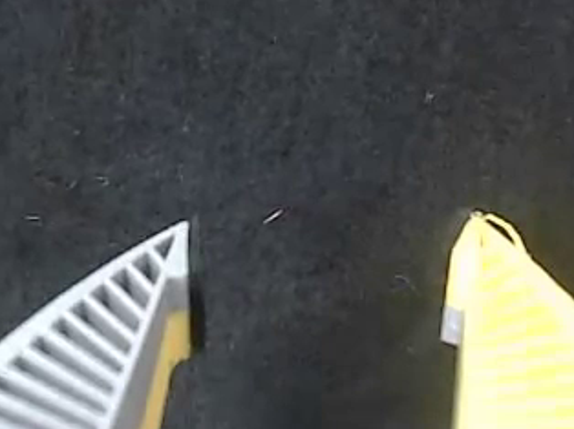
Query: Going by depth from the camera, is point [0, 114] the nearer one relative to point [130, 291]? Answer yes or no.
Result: No
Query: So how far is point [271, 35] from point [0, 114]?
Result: The distance separating point [271, 35] and point [0, 114] is roughly 0.056 metres.
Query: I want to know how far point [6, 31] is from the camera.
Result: From the viewpoint of this photo, point [6, 31] is 0.165 metres away.
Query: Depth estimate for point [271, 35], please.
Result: The distance from the camera to point [271, 35] is 0.164 metres.
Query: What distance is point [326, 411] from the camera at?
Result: From the viewpoint of this photo, point [326, 411] is 0.151 metres away.
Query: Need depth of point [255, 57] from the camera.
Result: In camera coordinates, point [255, 57] has a depth of 0.163 metres.
